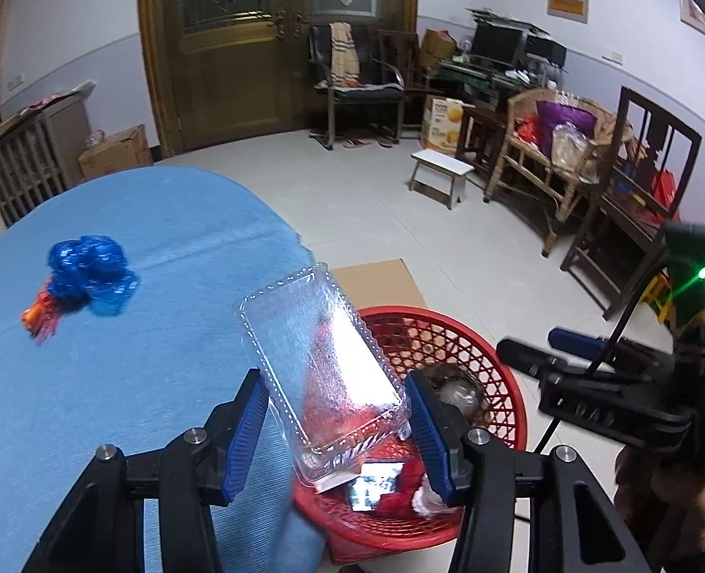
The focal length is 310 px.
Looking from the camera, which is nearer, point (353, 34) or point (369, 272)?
point (369, 272)

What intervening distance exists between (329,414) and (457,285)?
1.115 meters

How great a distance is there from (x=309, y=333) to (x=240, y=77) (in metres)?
2.498

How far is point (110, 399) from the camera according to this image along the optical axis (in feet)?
0.586

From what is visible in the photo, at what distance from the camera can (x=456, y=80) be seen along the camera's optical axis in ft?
6.275

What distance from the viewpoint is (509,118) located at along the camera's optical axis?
1290 millimetres

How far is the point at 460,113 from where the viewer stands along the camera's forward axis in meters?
1.801

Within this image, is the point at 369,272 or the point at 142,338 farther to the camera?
the point at 369,272

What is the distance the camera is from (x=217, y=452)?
2.65 inches

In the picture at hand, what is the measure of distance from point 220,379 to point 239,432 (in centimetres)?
14.2

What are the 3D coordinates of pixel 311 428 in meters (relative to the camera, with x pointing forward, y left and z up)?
(0.099, 0.014, -0.049)

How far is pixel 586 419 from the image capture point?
103 mm

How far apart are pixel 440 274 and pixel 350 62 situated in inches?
72.02

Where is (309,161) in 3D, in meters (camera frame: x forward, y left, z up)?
(1.873, 0.268, 0.798)

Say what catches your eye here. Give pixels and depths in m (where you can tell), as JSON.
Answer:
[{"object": "blue-clothed round bench", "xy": [80, 394], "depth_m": 0.175}, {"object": "crumpled blue foil wrapper", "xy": [90, 274], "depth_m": 0.228}, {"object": "clear rectangular plastic tray lid", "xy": [318, 364]}, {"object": "red plastic lattice basket", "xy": [485, 354], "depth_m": 0.294}]

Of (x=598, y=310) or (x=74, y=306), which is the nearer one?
(x=74, y=306)

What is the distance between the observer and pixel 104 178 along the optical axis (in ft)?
1.565

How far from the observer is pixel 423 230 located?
137.7cm
